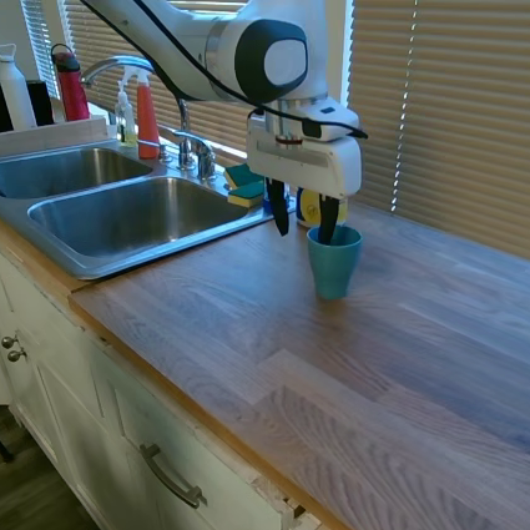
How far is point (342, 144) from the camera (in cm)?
61.2
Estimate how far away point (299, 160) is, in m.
0.669
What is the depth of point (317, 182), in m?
0.663
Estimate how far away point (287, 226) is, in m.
0.784
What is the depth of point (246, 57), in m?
0.510
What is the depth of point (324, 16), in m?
0.582
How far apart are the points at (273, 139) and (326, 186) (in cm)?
10.9
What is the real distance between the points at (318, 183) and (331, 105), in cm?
10.0
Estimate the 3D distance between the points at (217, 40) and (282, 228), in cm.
31.2
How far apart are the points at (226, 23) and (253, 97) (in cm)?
7.9
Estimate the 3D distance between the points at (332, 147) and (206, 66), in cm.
17.4
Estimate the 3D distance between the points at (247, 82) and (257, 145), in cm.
19.8
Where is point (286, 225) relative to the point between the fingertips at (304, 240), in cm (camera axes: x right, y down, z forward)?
-2.9, -2.6, 1.6
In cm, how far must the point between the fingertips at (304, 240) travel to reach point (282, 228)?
4.2
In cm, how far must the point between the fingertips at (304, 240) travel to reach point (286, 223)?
4.3
